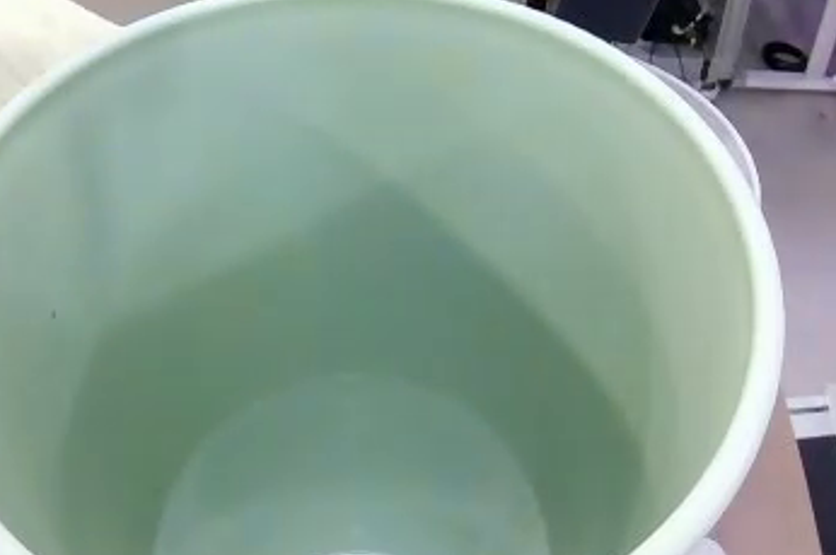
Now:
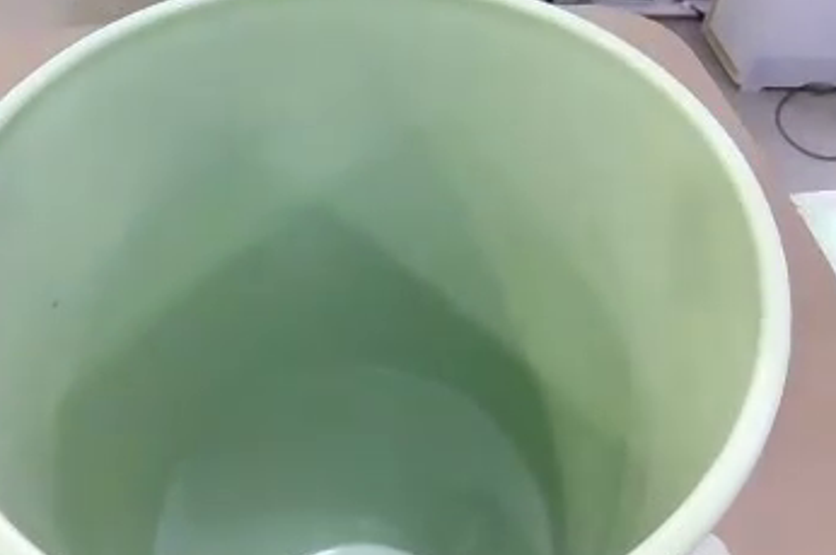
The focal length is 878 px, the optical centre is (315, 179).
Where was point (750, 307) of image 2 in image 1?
on the gripper
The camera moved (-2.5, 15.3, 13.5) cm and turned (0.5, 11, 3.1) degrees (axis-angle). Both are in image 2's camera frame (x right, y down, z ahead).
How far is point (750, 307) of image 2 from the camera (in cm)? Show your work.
In image 1: it moves with the camera, so can't triangulate
Estimated depth: about 8.5 cm
